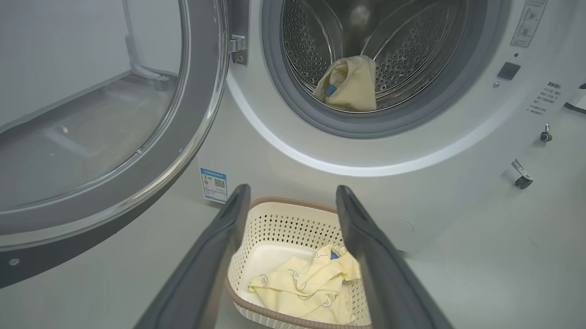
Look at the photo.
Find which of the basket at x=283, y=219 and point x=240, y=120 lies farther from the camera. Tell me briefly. The basket at x=283, y=219, by depth.
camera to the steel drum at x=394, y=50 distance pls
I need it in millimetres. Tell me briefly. 593 millimetres, roughly.
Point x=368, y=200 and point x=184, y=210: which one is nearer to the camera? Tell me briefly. Point x=368, y=200 is nearer.
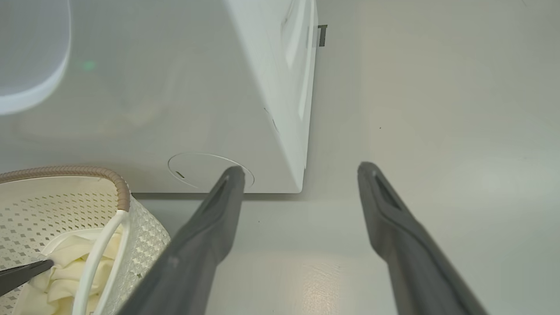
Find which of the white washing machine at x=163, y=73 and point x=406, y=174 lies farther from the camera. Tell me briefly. Point x=406, y=174, by depth.
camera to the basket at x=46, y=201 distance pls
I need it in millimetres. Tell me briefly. 426 millimetres, roughly.
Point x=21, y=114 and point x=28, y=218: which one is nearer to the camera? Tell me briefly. Point x=21, y=114 is nearer.
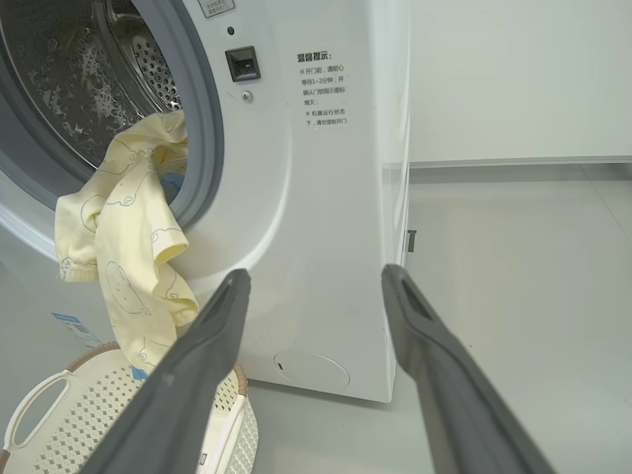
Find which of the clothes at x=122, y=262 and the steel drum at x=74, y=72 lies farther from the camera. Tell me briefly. The steel drum, by depth.
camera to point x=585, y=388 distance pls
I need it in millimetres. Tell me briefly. 467 millimetres, roughly.
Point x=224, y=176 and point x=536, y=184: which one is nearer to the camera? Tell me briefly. Point x=224, y=176 is nearer.
